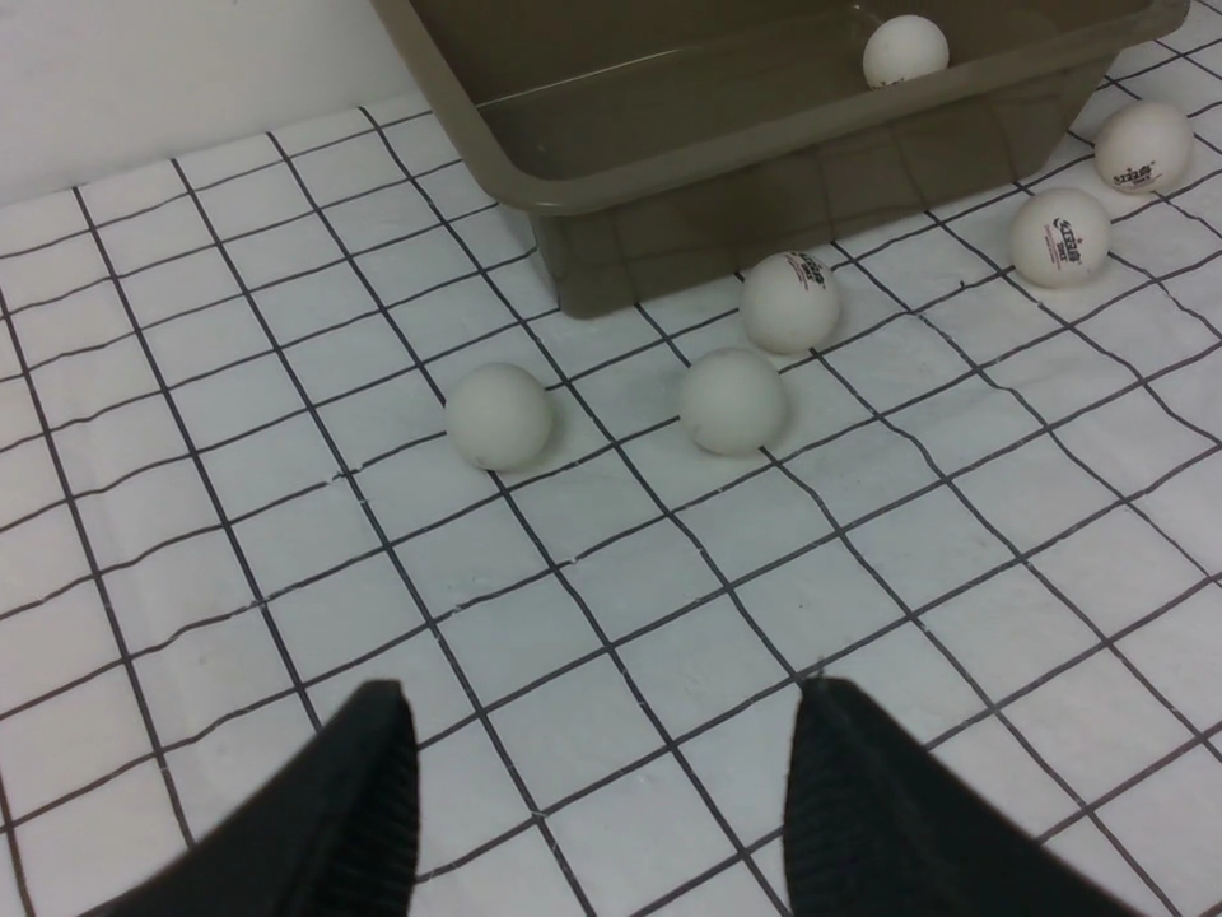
Does the logo-printed white plastic ball at [789, 291] fit in 0.8 in of space side to side? (Y/N) -> N
How much distance separates the camera from the logo-printed white plastic ball at [789, 291], in inches? Answer in a sentence. -> The distance between the camera and the logo-printed white plastic ball at [789, 291] comes out to 17.6 in.
